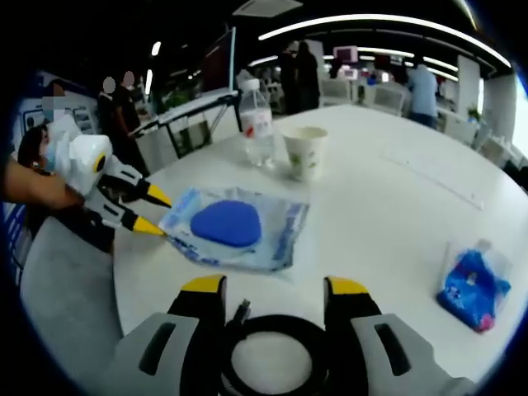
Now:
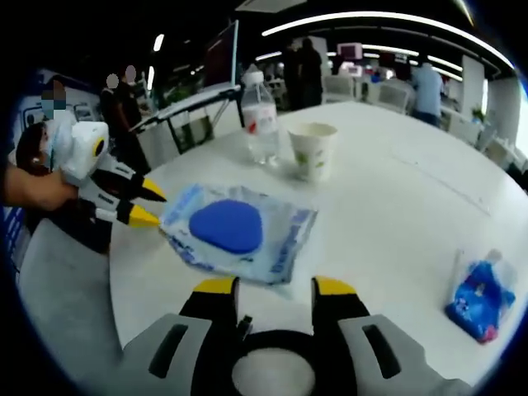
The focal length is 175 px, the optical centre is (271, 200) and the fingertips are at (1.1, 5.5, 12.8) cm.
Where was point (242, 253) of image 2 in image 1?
[244, 247]
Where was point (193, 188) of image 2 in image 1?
[190, 192]
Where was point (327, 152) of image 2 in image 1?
[318, 153]
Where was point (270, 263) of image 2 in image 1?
[271, 252]
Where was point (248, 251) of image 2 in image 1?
[249, 244]
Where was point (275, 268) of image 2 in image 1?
[276, 256]
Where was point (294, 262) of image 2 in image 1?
[293, 248]
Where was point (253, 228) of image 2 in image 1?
[252, 224]
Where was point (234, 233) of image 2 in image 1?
[234, 229]
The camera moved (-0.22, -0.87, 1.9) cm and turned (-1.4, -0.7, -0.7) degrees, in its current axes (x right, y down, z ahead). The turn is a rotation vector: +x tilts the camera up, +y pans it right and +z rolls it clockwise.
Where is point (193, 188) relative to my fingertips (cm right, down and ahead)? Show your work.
Same point in image 1: (190, 192)
Lens distortion: small
With the camera's turn undone = (190, 192) rotated by (1.4, 0.7, 0.7) degrees = (193, 187)
Disparity in y = 187 - 188 = -1 px, too small to triangulate
Estimated depth ≈ 27.0 cm
Right of the camera ≈ -12.9 cm
Down from the camera ≈ -2.1 cm
From the fingertips = (right, down, depth) - fingertips = (-12.9, -2.1, 27.0) - (1.1, 5.5, 12.8) = (-14.0, -7.6, 14.2) cm
Would the fingertips close on that exact spot? no
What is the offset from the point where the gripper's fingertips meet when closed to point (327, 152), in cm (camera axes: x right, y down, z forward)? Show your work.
Same point in image 1: (318, 153)
Lens distortion: small
With the camera's turn undone = (318, 153) rotated by (1.4, 0.7, 0.7) degrees = (321, 149)
Disparity in x = 321 - 327 = -6 px, too small to triangulate
Estimated depth ≈ 23.6 cm
Right of the camera ≈ 8.0 cm
Down from the camera ≈ -7.0 cm
From the fingertips = (right, down, depth) - fingertips = (8.0, -7.0, 23.6) - (1.1, 5.5, 12.8) = (6.9, -12.5, 10.8) cm
Would the fingertips close on that exact spot? no
